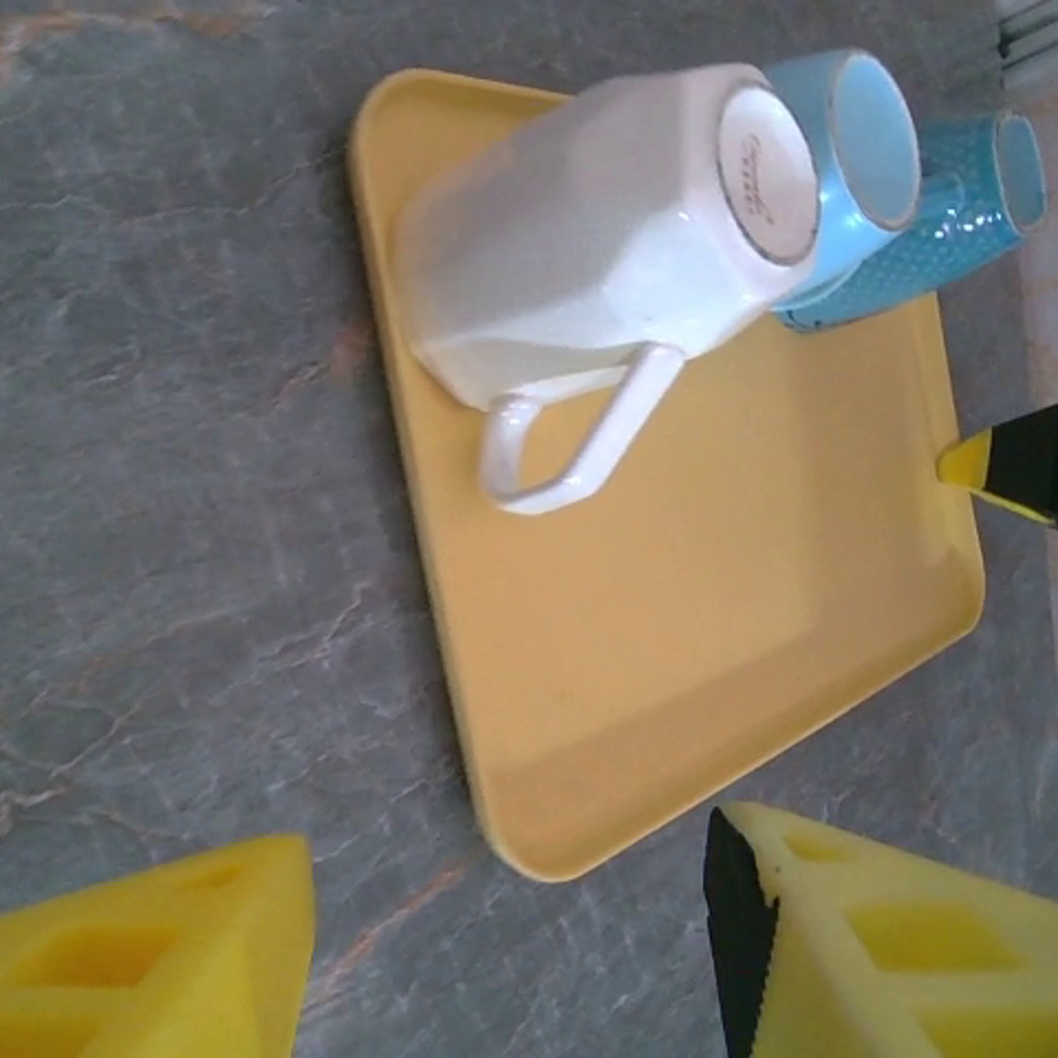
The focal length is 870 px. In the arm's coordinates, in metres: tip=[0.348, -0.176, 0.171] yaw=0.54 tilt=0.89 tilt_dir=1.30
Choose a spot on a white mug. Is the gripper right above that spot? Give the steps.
White mug: at (574, 254)
Spot straight below the gripper: (87, 735)
Error right in the image ≈ 0.088 m
Error up in the image ≈ 0.118 m
Image right, in the arm's axes = (cos(yaw), sin(yaw)) = (cos(0.54), sin(0.54)) = (0.858, 0.514)
Image up, in the arm's axes = (-sin(yaw), cos(yaw)) = (-0.514, 0.858)
Move = error right × image right + error up × image up = 0.088 × (0.858, 0.514) + 0.118 × (-0.514, 0.858) = (0.015, 0.146) m
Target = tip + move = (0.348, -0.176) + (0.015, 0.146) = (0.363, -0.030) m
Length of the move = √(0.015² + 0.146²) = 0.147 m
Lined up (within 0.02 m)? 0.147 ≥ 0.02, so no
